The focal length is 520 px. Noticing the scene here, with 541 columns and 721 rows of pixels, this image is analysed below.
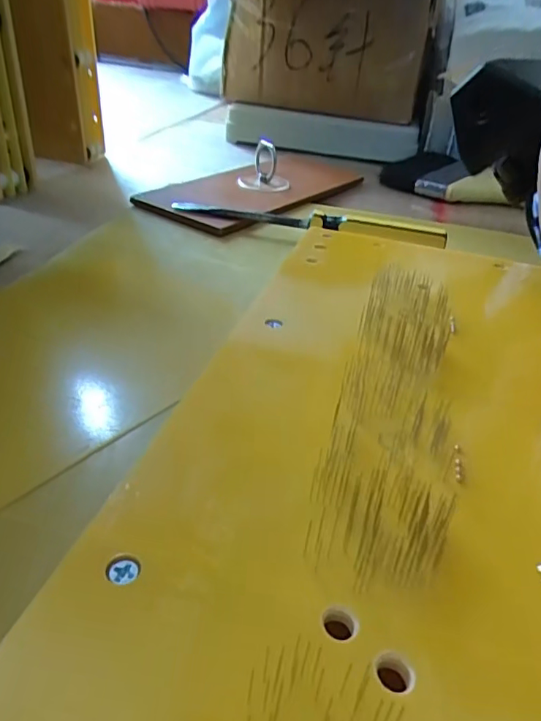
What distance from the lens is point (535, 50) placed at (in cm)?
44.8

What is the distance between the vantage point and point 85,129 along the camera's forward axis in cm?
42.8

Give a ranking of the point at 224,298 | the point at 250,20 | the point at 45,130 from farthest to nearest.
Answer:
the point at 250,20, the point at 45,130, the point at 224,298

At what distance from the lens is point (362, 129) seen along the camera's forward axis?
1.653ft

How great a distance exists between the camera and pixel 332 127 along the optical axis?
49.9 centimetres

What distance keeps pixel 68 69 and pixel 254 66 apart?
0.613 ft

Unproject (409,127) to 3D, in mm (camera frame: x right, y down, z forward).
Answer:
(132, -222, 497)

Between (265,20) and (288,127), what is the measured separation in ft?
0.31

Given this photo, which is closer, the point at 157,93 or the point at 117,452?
the point at 117,452

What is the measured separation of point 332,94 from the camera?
1.749 ft

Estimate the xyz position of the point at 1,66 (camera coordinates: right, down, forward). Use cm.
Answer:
(-16.8, -18.3, 32.6)

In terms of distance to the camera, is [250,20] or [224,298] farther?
[250,20]

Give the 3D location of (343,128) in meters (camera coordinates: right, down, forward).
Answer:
(0.070, -0.222, 0.501)

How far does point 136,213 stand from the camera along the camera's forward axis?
1.147 feet

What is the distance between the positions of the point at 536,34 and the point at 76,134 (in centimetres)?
39.5

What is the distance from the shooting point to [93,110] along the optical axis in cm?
44.7

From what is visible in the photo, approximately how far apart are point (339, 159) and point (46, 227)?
1.001 ft

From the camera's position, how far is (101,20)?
0.96 meters

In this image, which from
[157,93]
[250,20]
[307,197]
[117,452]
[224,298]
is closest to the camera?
[117,452]

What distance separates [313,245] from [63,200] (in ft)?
0.73

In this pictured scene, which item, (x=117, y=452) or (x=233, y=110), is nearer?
(x=117, y=452)

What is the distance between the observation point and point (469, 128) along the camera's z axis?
18.3 cm

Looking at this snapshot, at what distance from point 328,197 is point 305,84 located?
174 mm
